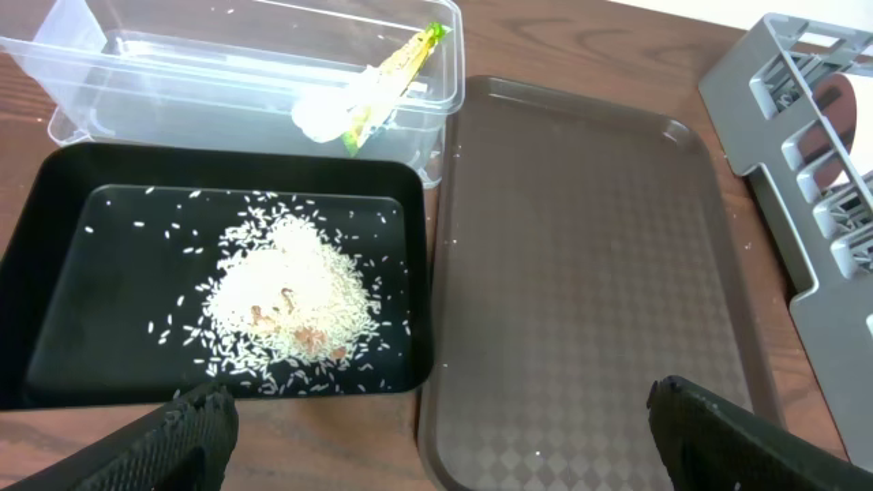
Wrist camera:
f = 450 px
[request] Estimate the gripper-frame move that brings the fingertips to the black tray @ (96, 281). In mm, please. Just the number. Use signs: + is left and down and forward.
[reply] [246, 89, 199]
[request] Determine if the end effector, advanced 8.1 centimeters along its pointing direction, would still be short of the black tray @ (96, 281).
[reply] Yes.
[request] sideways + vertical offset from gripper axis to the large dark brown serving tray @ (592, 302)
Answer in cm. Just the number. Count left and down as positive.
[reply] [-13.4, 14.3]
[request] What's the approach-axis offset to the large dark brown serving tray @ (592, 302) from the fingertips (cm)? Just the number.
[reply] 25.7
